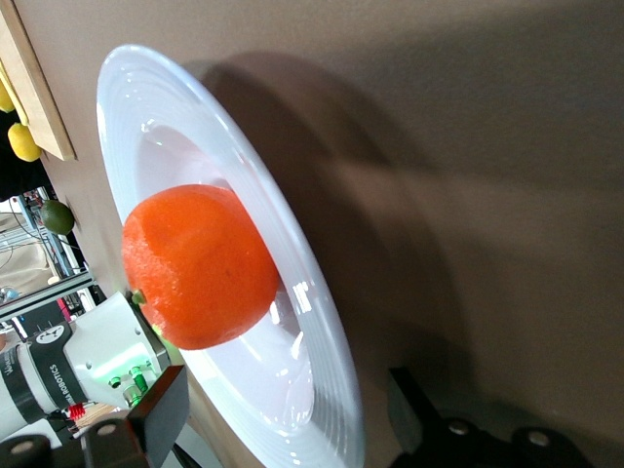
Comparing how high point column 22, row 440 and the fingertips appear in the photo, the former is lower.
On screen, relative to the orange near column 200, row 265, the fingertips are lower.
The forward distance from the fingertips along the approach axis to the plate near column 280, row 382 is 3.7 cm.
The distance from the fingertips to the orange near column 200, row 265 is 6.2 cm.
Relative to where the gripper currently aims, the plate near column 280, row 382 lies 0.7 cm left and 2.4 cm down.
